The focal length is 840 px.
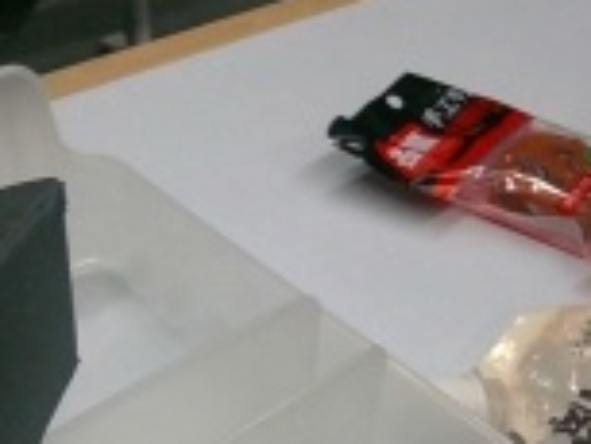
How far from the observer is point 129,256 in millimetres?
336

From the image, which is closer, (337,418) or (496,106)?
(337,418)

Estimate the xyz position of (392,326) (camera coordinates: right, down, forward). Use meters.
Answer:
(0.038, 0.041, 0.327)

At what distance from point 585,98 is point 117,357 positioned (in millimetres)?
314

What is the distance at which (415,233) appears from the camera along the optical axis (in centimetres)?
37.8

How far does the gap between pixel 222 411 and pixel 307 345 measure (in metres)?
0.032

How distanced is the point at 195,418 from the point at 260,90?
29.7 centimetres

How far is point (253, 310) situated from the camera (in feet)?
0.918

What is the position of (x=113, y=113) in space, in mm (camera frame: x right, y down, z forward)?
(-102, -60, 469)

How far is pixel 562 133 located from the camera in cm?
41.3

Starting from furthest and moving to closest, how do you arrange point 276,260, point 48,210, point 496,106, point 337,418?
point 496,106 → point 276,260 → point 337,418 → point 48,210

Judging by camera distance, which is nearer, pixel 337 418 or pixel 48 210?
pixel 48 210

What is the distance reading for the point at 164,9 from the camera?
7.736ft

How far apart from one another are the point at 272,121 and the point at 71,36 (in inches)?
73.77

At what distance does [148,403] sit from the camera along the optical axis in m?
0.214

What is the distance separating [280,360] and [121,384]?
85mm

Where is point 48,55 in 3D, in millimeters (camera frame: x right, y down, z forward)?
(-621, -415, 2105)

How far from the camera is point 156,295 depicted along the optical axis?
32.9 centimetres

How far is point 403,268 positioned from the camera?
0.357m

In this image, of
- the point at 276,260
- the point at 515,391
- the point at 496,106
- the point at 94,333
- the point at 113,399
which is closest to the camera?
the point at 113,399

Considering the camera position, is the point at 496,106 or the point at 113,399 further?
the point at 496,106

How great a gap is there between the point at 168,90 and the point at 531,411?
30.0 cm

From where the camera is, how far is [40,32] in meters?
2.228
